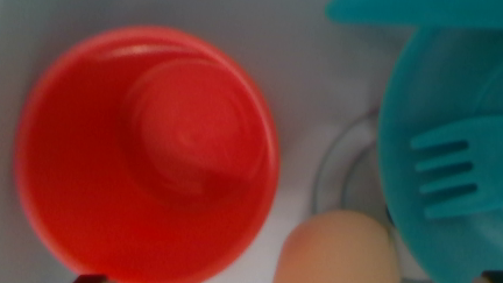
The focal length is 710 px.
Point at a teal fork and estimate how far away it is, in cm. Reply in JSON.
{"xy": [490, 162], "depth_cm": 18.2}
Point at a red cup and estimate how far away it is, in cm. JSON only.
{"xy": [148, 150], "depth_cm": 19.6}
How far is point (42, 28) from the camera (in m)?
0.159
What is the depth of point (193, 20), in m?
0.195
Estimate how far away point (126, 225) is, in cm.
17.4
